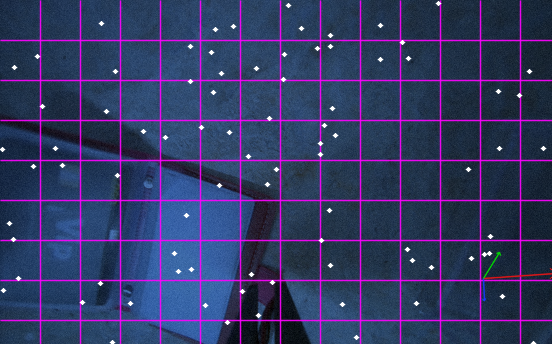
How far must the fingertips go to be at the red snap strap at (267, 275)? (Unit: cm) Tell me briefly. About 2.6 centimeters from the red snap strap at (267, 275).
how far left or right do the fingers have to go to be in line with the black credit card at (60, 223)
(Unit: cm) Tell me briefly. Maybe 10.9 centimeters to the left.
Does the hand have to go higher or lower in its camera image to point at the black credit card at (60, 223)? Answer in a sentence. That's a move up.
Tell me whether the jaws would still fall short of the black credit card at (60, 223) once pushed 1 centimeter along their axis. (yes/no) yes
